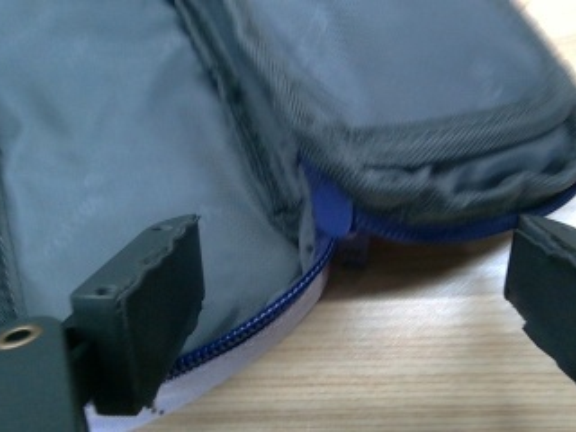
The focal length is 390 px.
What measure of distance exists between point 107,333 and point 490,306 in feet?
0.324

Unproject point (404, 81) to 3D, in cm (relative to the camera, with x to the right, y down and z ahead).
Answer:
(2.7, -3.2, 9.0)

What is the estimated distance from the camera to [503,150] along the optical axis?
83 millimetres

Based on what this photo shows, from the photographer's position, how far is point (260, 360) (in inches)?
4.74

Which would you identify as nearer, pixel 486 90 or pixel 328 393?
pixel 486 90

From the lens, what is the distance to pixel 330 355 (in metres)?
0.116

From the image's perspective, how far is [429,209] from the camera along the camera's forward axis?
0.283 feet

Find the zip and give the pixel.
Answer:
(303, 278)

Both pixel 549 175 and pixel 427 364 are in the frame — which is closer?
pixel 549 175

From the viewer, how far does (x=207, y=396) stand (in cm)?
12.0

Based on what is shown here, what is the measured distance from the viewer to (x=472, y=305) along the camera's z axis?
111 millimetres

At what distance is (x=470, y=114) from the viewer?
84 millimetres

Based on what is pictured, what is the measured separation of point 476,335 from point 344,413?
0.044 m

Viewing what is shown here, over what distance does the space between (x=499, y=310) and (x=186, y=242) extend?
0.089m

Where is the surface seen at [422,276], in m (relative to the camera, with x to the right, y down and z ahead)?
(0.041, 0.019, 0.117)

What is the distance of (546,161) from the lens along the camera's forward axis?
0.084 m
